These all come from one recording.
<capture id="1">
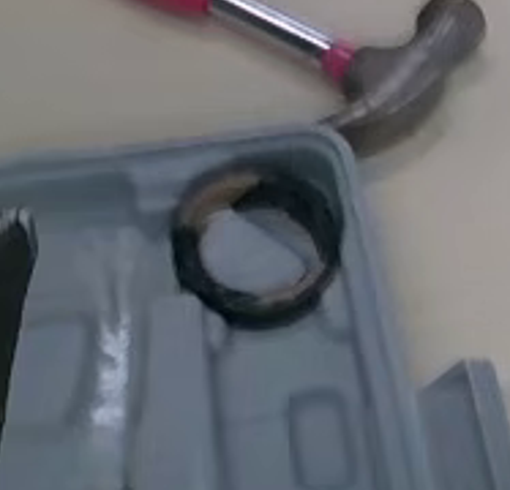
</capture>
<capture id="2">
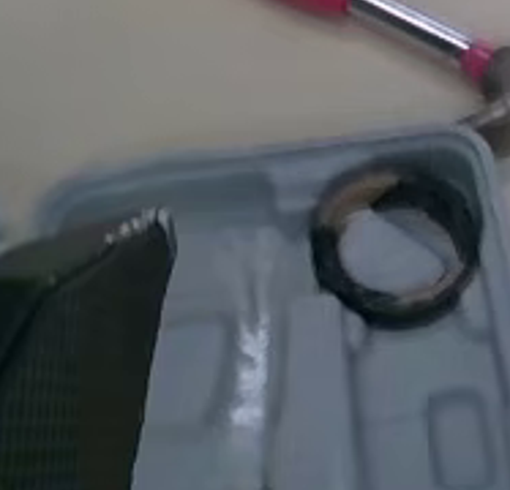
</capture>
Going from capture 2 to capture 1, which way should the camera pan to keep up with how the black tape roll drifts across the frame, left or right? left
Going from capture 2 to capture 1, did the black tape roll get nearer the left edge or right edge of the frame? left edge
